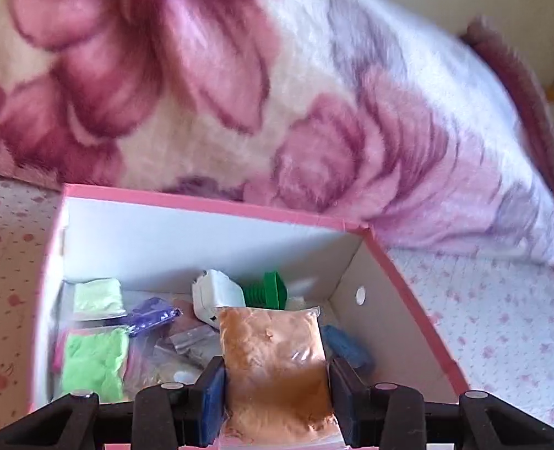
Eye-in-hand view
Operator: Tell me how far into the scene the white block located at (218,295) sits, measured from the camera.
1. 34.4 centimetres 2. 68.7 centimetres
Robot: 1
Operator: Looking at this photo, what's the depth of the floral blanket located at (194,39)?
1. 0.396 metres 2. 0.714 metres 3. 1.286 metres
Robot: 1
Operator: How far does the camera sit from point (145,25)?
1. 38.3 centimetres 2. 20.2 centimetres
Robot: 1
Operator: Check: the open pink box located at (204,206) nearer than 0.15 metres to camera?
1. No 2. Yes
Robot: 1
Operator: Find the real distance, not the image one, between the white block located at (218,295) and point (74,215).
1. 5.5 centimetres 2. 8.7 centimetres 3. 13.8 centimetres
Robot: 3
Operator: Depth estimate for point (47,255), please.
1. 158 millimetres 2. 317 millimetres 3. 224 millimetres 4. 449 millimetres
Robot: 3
